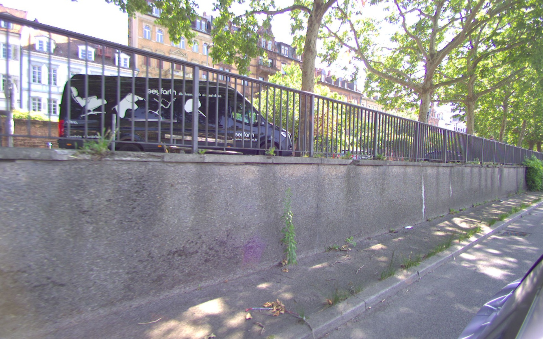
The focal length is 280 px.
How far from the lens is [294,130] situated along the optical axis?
165 inches

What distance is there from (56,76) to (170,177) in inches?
49.3

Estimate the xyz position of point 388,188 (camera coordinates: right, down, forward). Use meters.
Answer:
(2.49, 0.44, 5.78)

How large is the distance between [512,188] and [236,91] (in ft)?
51.9

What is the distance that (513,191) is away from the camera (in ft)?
44.7

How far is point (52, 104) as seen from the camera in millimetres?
2395

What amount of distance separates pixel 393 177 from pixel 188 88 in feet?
15.4

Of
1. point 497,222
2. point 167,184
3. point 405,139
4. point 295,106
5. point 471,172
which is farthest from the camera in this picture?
point 471,172

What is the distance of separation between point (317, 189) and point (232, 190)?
5.08 feet

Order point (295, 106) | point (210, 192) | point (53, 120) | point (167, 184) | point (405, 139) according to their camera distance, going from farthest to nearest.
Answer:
point (405, 139) > point (295, 106) > point (210, 192) > point (167, 184) > point (53, 120)

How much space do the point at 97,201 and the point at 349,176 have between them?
3820mm

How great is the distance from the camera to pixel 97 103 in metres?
8.34

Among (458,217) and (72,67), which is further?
(458,217)

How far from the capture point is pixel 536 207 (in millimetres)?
10301

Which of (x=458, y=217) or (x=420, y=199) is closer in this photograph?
(x=420, y=199)

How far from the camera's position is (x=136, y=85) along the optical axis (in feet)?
9.12

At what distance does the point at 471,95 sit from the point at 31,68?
2620 cm

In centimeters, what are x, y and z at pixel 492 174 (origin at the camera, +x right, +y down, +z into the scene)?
(886, 30, 1109)

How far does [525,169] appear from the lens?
51.2ft

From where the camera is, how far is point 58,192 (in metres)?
2.29

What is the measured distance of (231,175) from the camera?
3.36 m

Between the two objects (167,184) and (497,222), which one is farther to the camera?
(497,222)

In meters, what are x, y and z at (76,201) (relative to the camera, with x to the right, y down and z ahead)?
(-1.61, 0.29, 2.36)
